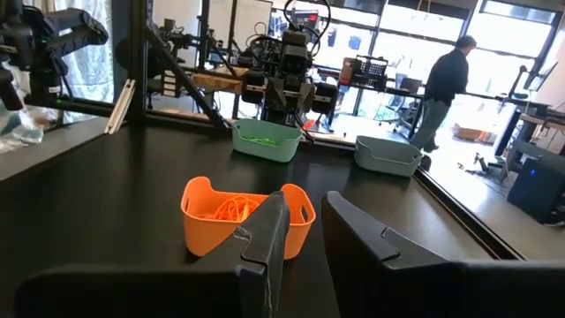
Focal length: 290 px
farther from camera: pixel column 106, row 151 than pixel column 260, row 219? yes
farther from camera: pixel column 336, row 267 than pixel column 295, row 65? no
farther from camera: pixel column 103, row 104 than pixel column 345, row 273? yes
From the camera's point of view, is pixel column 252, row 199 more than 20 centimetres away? yes
